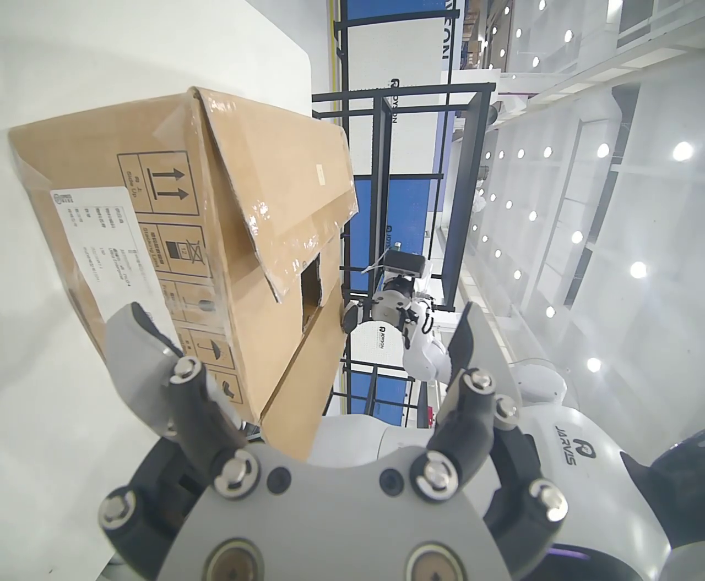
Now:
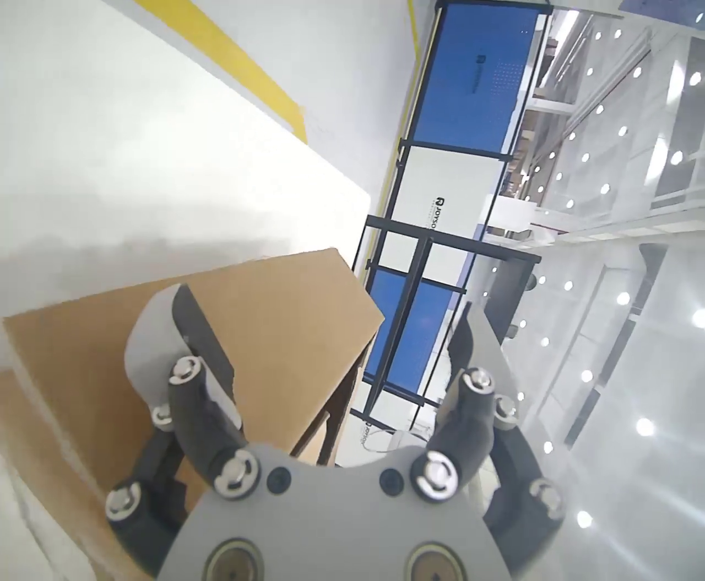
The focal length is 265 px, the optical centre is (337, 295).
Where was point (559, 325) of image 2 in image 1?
[544, 195]
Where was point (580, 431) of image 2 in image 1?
[578, 288]
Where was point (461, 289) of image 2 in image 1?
[438, 175]
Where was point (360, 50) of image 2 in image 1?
out of view
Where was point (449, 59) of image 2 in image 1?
out of view
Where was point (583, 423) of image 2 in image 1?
[579, 281]
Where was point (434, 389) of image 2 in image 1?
[435, 285]
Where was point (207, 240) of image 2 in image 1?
[158, 61]
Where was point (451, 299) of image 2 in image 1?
[432, 192]
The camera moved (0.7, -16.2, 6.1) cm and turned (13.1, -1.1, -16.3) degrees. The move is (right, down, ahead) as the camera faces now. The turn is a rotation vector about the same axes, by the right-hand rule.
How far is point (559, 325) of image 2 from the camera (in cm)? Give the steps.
In image 1: (544, 195)
Lens distortion: too large to triangulate
Depth ~ 455.8 cm
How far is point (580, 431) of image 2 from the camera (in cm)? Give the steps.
In image 1: (578, 288)
Lens distortion: too large to triangulate
Depth ~ 367.2 cm
